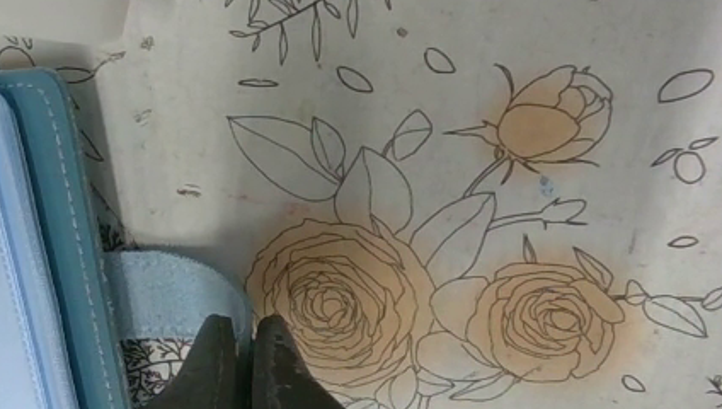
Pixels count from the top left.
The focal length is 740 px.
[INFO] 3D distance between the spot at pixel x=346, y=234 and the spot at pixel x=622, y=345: 0.056 metres
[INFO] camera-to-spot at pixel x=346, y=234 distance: 0.150 metres
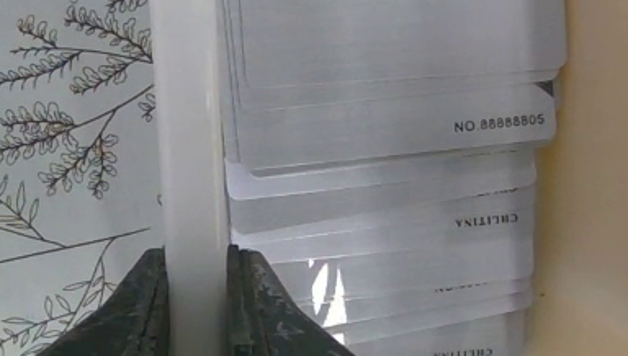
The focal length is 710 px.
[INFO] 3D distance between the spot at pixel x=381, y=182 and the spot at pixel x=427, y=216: 0.017 metres
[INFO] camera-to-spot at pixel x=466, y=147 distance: 0.199 metres
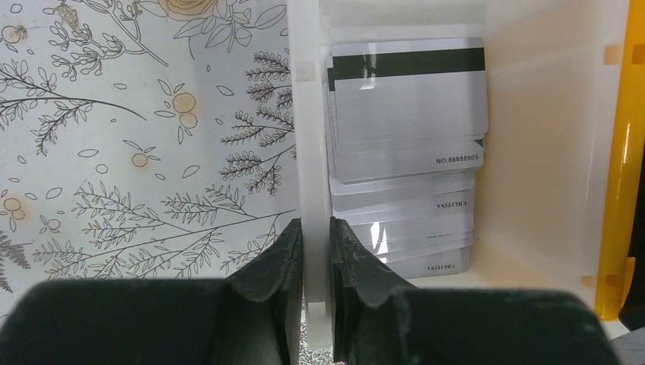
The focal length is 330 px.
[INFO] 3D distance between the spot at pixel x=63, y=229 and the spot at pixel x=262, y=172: 0.123 metres
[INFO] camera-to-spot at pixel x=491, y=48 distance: 0.181 metres
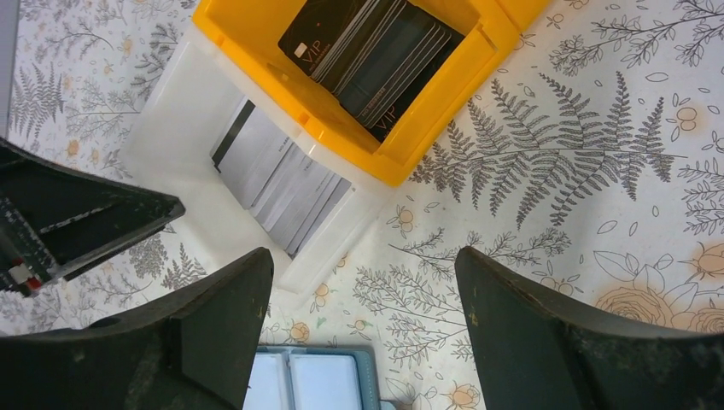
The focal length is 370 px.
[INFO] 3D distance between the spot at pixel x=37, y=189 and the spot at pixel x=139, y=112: 0.223 metres
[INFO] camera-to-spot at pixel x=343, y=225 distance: 0.256 metres
